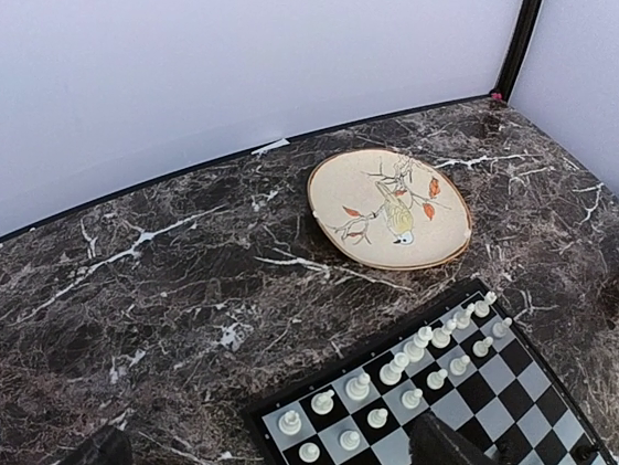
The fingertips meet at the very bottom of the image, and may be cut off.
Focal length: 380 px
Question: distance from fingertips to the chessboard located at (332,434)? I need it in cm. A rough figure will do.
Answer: 21 cm

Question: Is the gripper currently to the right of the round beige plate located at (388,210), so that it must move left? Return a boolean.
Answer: false

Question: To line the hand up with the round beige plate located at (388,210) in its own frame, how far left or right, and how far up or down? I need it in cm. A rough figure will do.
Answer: 15 cm right, 5 cm down

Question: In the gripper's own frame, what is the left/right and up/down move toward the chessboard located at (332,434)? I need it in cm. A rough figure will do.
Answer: 5 cm right, 16 cm down

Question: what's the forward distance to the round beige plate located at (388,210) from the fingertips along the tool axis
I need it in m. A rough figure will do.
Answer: 0.35 m

